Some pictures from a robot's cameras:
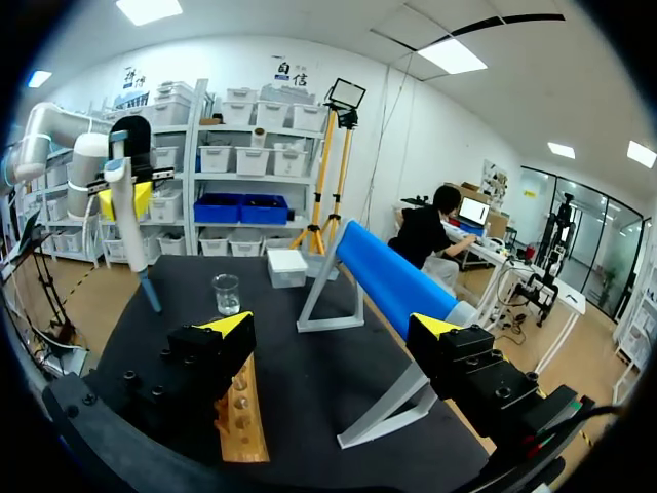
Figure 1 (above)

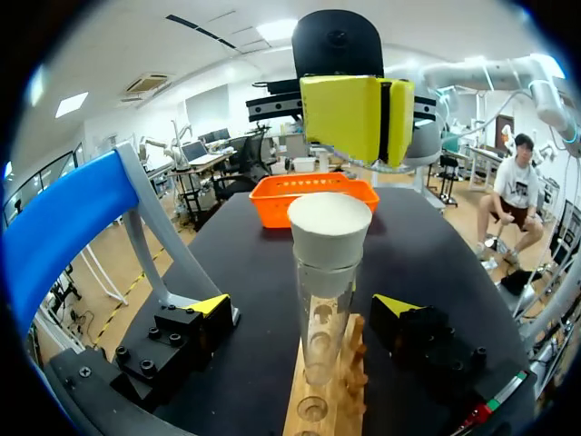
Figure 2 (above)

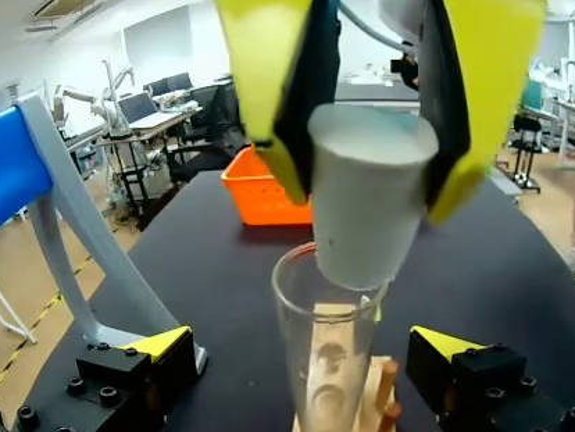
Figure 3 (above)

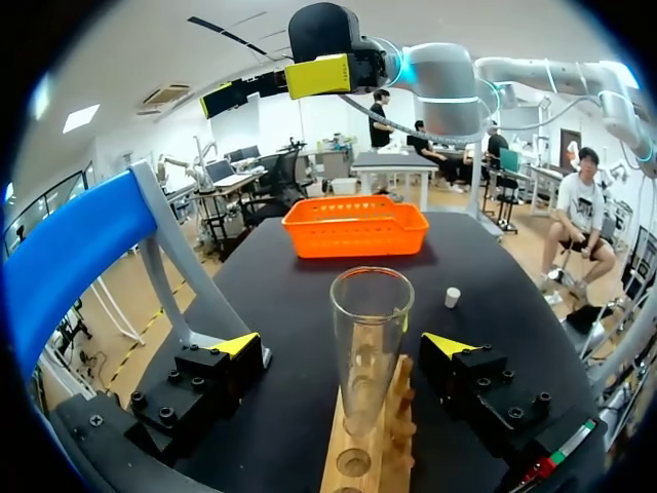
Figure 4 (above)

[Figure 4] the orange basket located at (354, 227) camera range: 0.41 m
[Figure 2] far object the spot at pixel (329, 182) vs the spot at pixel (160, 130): The spot at pixel (160, 130)
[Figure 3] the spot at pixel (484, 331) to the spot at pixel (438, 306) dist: 0.06 m
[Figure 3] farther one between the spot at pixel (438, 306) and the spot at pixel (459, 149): The spot at pixel (438, 306)
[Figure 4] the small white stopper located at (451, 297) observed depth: 0.29 m
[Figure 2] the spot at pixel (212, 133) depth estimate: 4.85 m
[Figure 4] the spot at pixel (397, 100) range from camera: 3.93 m
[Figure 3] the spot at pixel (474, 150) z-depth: 0.07 m
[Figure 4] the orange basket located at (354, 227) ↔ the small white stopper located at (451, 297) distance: 0.21 m
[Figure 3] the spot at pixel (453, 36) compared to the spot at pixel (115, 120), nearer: The spot at pixel (453, 36)
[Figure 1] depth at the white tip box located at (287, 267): 0.61 m
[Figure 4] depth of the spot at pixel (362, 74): 0.12 m
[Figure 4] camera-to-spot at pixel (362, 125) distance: 4.32 m
